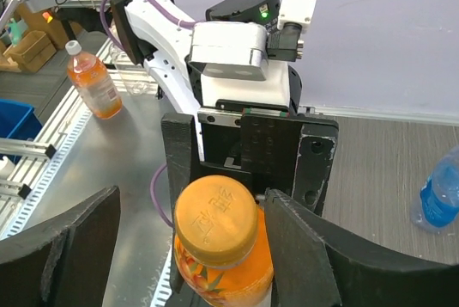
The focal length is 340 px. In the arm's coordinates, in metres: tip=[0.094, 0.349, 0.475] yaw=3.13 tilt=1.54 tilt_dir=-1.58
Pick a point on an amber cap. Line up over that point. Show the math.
Amber cap: at (215, 210)
Spot straight below the gripper: (193, 202)
Gap right in the image ≈ 0.010 m
Gap up in the image ≈ -0.004 m
Image right, in the arm's axes = (cos(yaw), sin(yaw)) = (cos(3.13), sin(3.13)) = (-1.000, 0.012)
Image up, in the arm's axes = (-sin(yaw), cos(yaw)) = (-0.012, -1.000)
Move = gap right × image right + gap up × image up = 0.010 × (-1.000, 0.012) + (-0.004) × (-0.012, -1.000) = (-0.010, 0.004) m
New position = tip + move = (0.094, 0.349) + (-0.010, 0.004) = (0.084, 0.353) m
Distance to move = √((-0.010)² + 0.004²) = 0.011 m
Lined up to begin with (within 0.02 m)? 0.011 < 0.02, so yes
